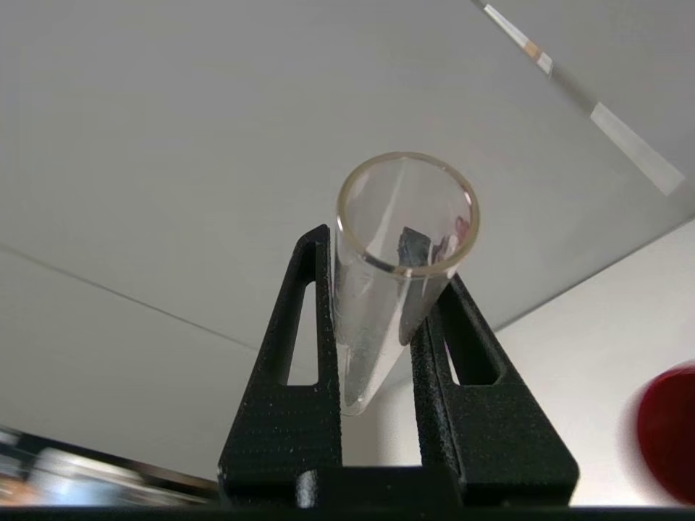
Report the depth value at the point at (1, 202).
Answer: approx. 39.1 cm
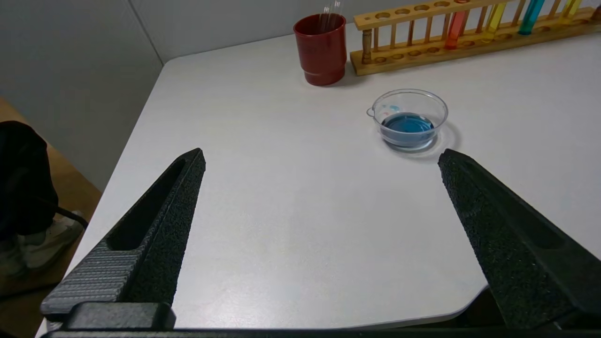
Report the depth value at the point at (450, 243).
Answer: approx. 28.5 cm
